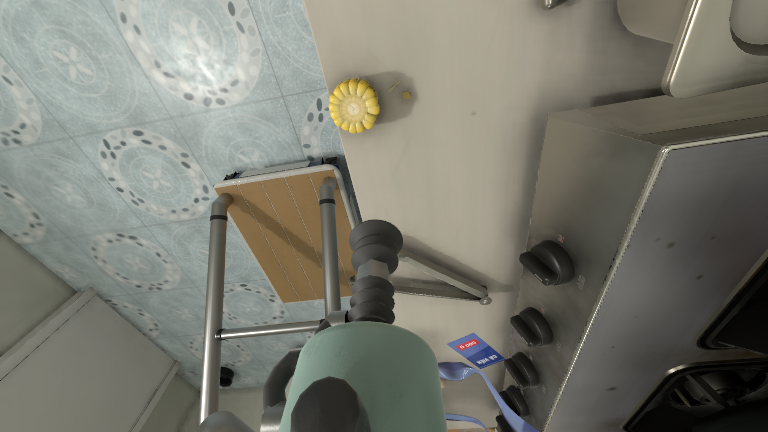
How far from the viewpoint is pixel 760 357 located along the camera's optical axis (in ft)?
0.874

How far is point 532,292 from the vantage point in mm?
312

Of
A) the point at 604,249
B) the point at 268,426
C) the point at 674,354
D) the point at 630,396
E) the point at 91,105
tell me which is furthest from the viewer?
the point at 91,105

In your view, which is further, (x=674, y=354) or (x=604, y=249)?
(x=674, y=354)

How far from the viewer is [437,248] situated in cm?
35.1

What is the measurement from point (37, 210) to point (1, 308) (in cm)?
53.3

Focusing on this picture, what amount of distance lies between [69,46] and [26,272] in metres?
1.313

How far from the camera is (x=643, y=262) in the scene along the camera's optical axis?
19.7 cm

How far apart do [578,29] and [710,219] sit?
167 mm

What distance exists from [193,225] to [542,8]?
1551 millimetres

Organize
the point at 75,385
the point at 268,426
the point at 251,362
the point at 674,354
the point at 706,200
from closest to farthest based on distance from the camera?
the point at 268,426
the point at 706,200
the point at 674,354
the point at 75,385
the point at 251,362

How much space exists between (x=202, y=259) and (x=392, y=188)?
1539mm

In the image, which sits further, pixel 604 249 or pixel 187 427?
pixel 187 427

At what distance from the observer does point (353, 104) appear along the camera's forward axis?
229 mm

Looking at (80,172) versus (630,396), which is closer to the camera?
(630,396)

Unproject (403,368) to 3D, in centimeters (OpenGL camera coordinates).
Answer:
(0.4, -3.4, -6.1)

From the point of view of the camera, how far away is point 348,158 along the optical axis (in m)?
0.282

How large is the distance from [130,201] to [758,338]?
5.953 ft

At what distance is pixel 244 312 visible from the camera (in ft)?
5.614

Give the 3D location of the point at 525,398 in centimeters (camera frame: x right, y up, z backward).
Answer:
(21.7, -28.0, -41.3)

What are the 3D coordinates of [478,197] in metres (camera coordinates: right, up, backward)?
(0.108, 0.021, -0.306)

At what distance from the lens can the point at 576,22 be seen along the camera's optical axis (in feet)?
0.701

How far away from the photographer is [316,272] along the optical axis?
1292 mm
